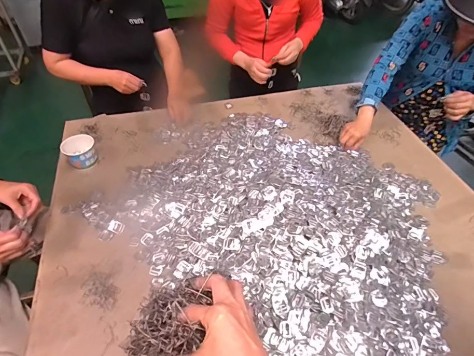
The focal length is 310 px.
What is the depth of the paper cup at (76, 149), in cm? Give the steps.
Edge pixels: (60, 151), (96, 151)
Real span ≈ 11.2 cm
Span in pixels = 96 − 60 = 36 px
Distance = focal length × real span ÷ span in pixels = 310 × 11.2 ÷ 36 = 96.4 cm
